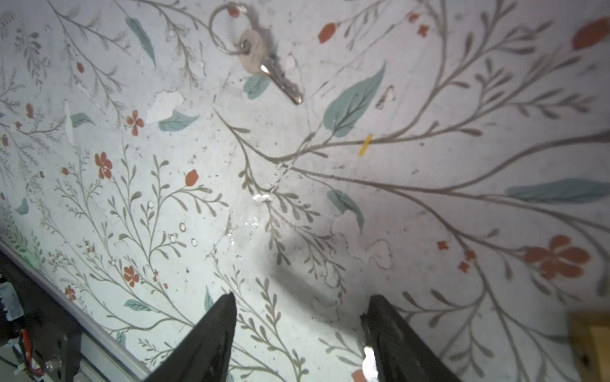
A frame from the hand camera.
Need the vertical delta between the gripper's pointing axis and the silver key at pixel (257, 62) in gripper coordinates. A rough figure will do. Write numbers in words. up four inches
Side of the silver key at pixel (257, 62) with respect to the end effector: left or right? left
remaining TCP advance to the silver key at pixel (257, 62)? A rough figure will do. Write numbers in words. two inches
